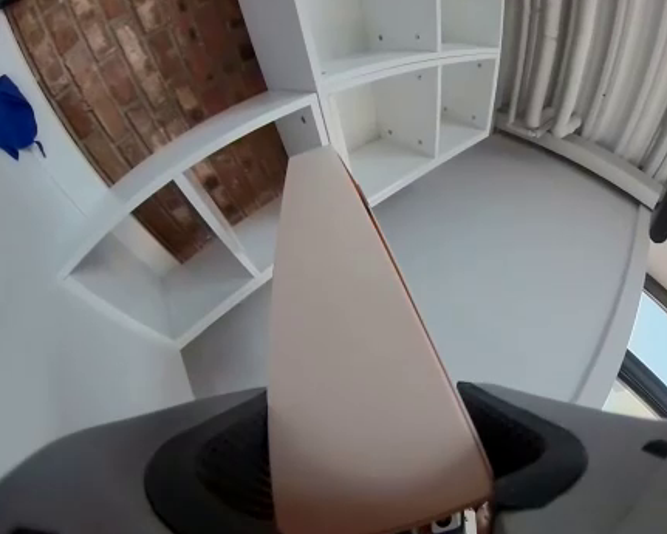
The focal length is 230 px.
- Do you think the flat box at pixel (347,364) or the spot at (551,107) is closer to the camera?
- The closer one is the flat box at pixel (347,364).
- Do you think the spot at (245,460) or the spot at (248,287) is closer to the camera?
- The closer one is the spot at (245,460).
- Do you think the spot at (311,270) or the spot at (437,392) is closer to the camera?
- The closer one is the spot at (437,392).
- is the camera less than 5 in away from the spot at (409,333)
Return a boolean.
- True
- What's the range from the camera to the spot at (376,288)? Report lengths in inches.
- It's about 4.2 in away.
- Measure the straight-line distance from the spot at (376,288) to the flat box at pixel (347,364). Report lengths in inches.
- Roughly 1.5 in in a straight line.
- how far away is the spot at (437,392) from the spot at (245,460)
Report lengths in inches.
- I get 2.9 in.
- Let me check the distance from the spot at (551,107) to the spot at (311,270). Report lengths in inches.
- 72.9 in or so.
